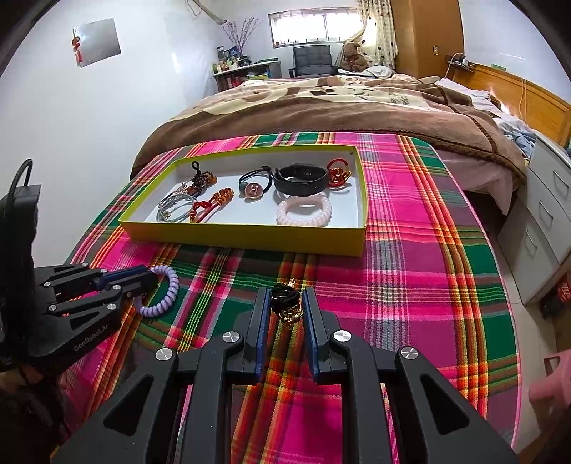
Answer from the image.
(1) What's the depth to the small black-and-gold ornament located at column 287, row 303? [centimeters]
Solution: Around 11.8 centimeters.
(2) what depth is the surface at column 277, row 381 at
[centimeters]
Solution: Around 11.8 centimeters.
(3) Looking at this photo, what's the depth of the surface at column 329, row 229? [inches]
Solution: Around 6.2 inches.
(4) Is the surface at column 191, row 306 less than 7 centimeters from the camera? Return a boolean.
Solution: False
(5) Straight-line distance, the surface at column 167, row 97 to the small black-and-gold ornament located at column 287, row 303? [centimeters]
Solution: Around 218.5 centimeters.
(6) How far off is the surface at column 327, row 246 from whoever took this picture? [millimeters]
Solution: Around 171 millimeters.
